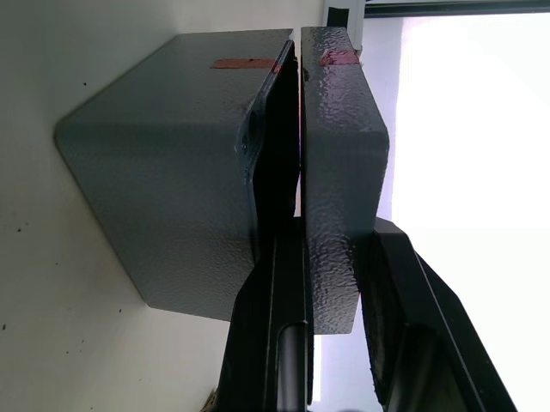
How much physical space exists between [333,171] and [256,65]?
4.8 cm

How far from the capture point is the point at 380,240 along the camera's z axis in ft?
0.247

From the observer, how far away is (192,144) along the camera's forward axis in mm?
69

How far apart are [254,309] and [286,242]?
2.2 cm

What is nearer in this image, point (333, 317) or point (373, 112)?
point (373, 112)

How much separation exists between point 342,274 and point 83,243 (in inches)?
2.78

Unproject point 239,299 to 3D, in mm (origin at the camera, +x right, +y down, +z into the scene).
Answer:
(-7, 19, 67)

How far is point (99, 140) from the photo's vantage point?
72 mm

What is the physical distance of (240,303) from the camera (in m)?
0.066

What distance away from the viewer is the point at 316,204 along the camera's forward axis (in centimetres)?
7.5

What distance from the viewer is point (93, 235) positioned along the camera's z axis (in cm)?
9.6

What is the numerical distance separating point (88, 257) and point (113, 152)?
39mm

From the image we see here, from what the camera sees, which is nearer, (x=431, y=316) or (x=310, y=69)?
(x=431, y=316)

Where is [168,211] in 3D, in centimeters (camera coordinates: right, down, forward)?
(-2.6, 0.2, 8.2)

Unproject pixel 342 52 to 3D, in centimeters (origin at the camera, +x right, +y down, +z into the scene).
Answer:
(2.1, -4.8, 10.7)

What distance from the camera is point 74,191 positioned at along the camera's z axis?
0.086m

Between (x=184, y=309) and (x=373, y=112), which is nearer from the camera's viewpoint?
(x=373, y=112)

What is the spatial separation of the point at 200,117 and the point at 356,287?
0.059 m

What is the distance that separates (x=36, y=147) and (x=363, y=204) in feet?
0.241

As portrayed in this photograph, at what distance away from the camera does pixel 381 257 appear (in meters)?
0.072

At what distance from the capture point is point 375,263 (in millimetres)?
76
